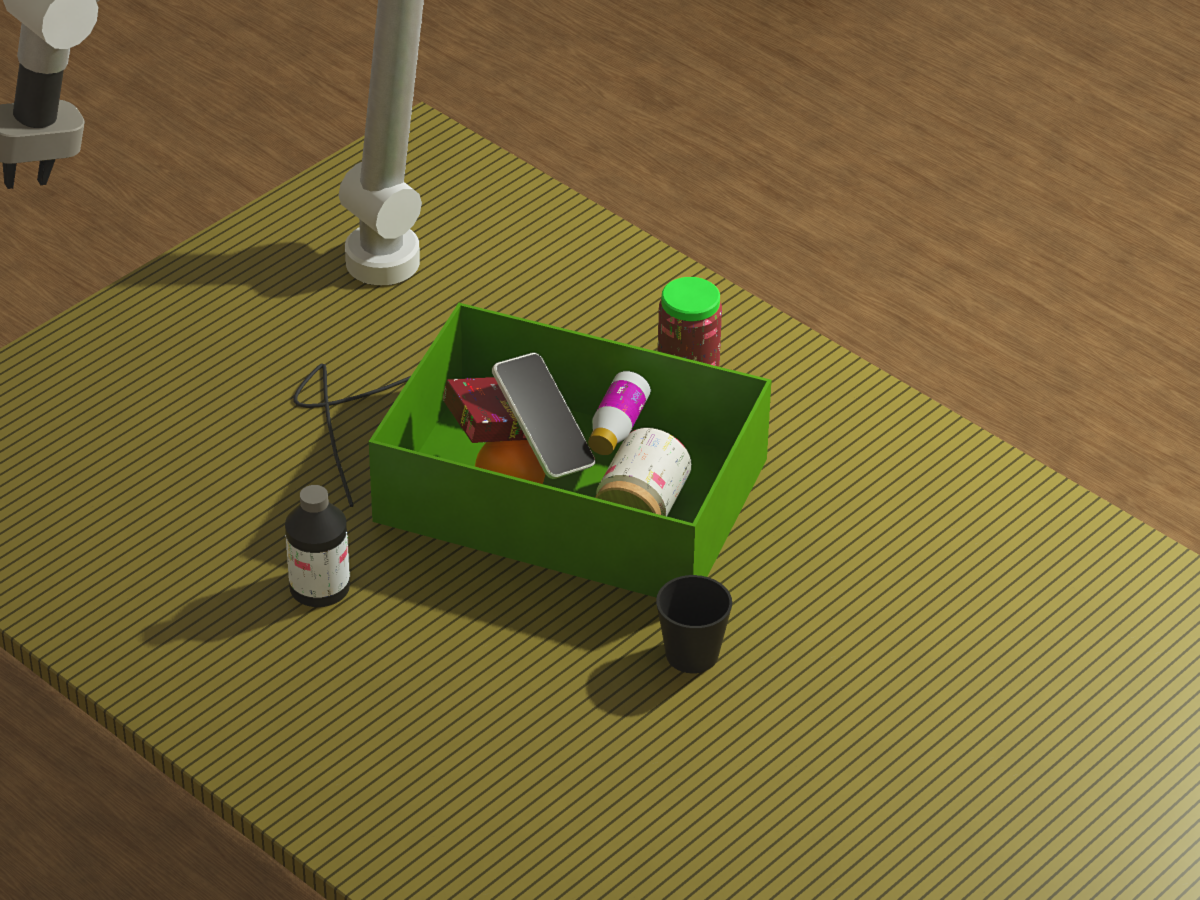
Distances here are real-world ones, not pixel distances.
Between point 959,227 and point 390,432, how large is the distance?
208.3 centimetres

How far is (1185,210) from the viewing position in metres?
5.590

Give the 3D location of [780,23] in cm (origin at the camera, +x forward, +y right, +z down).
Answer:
(599.5, 32.8, -77.5)

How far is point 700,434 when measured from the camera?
12.456 feet

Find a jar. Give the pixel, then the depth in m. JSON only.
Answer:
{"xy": [690, 320], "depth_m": 3.822}

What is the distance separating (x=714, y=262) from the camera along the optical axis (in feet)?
17.950

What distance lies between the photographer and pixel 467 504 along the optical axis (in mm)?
3631

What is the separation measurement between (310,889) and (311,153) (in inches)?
65.46

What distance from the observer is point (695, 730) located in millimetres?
3468

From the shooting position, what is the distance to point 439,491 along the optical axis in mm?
3634

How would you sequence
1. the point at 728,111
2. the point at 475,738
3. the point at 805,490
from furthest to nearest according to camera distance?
the point at 728,111 → the point at 805,490 → the point at 475,738

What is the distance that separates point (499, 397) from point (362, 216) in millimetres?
385

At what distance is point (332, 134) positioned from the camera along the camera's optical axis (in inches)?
225.49

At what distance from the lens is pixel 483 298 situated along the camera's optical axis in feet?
13.135

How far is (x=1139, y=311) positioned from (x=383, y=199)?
1.844 metres

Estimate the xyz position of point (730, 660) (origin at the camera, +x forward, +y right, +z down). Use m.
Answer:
(3.546, 0.140, 0.226)

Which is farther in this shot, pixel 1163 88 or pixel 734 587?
pixel 1163 88

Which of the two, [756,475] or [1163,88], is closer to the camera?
[756,475]
